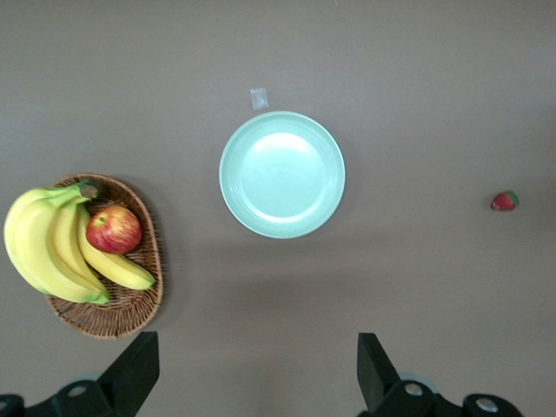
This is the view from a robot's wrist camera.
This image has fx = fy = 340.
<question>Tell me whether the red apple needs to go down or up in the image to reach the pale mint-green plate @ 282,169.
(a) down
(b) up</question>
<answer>b</answer>
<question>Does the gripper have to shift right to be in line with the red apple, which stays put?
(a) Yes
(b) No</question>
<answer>b</answer>
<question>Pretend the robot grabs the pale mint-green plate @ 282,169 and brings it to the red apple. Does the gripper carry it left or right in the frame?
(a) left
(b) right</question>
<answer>a</answer>
